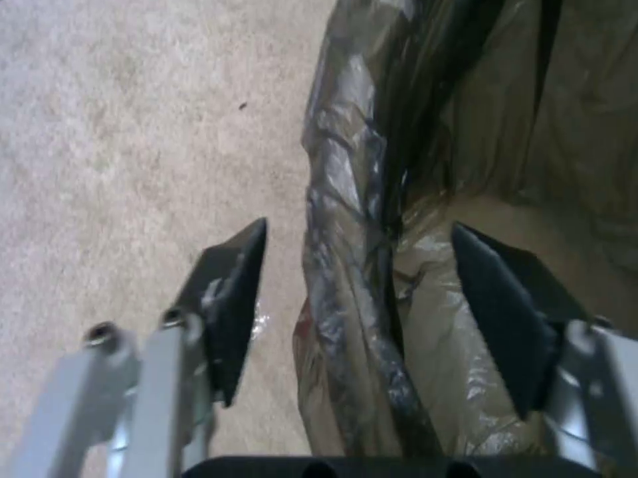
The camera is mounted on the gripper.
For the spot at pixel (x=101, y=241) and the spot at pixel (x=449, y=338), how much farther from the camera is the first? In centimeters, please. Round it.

5 cm.

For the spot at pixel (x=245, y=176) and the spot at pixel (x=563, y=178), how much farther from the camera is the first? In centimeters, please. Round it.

14 cm.

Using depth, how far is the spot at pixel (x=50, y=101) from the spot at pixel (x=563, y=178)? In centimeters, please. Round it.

51 cm.

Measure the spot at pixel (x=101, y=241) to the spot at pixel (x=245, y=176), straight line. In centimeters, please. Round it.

15 cm.

